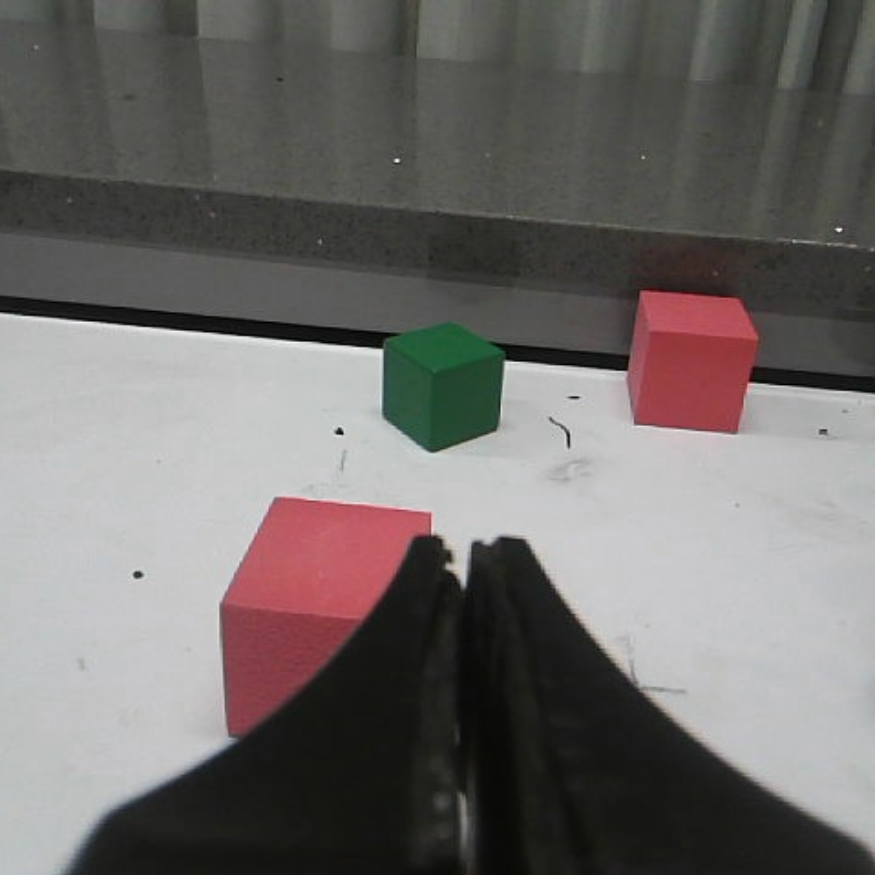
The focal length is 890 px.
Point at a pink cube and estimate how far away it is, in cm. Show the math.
Position in the image: (693, 346)
Endpoints: (686, 426), (698, 295)
Size in the image = √((698 - 686)² + (426 - 295)²) = 132 px
Physical size ≈ 7.9 cm
Distance from the camera = focal length · physical size / size in the image = 890 · 7.9 / 132 = 53.3 cm
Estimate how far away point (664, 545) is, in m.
0.42
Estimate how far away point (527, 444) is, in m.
0.49
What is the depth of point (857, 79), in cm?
109.4
